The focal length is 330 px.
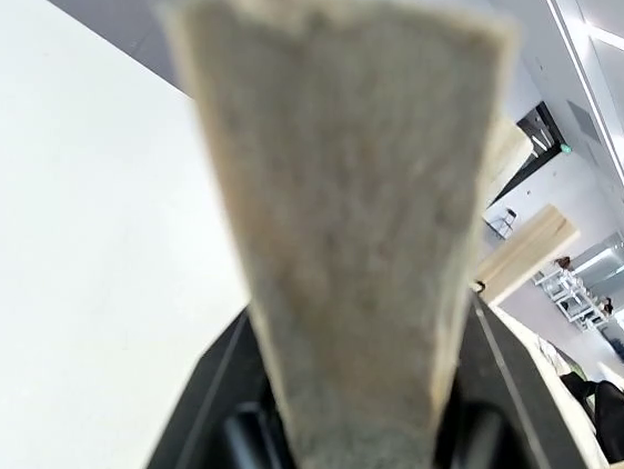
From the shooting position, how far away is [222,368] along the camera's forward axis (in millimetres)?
60

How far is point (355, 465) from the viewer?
0.058 m

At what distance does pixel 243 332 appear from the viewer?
2.60 inches

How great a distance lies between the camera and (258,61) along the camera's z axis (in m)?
0.044

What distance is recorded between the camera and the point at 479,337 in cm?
5.9

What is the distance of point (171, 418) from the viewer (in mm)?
58

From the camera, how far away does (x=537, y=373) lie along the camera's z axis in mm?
56
